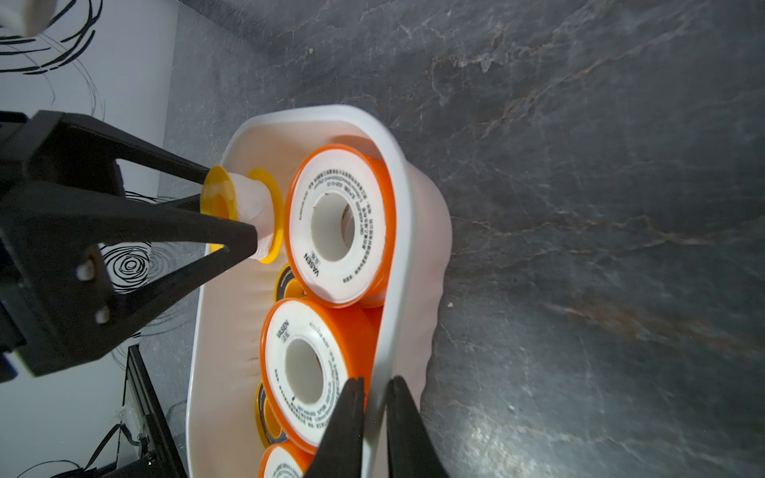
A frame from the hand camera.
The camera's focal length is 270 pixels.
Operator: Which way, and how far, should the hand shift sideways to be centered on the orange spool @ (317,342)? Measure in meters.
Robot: left 0.028 m
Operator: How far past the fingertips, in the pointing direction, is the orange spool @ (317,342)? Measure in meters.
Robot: 0.032 m
